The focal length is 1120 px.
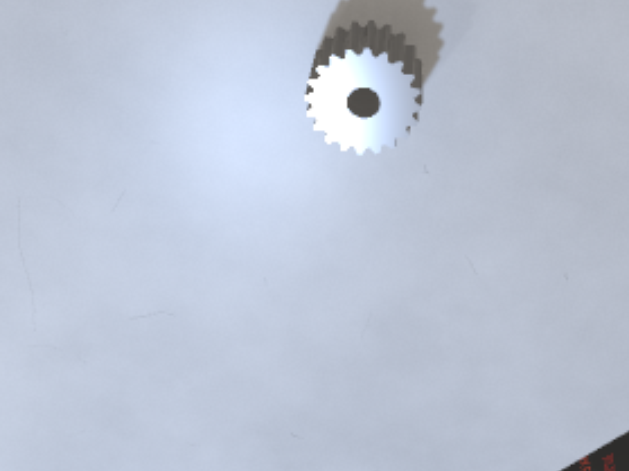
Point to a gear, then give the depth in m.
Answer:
(373, 68), 0.315 m

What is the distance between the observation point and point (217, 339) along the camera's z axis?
0.398 meters

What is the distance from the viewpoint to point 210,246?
1.242 ft

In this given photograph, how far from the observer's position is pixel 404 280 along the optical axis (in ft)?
1.241

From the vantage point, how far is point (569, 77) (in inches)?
13.14

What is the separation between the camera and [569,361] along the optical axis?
390 millimetres

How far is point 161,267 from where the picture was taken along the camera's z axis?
38.5cm

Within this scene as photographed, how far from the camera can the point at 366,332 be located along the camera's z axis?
391mm

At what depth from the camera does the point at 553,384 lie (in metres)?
0.396
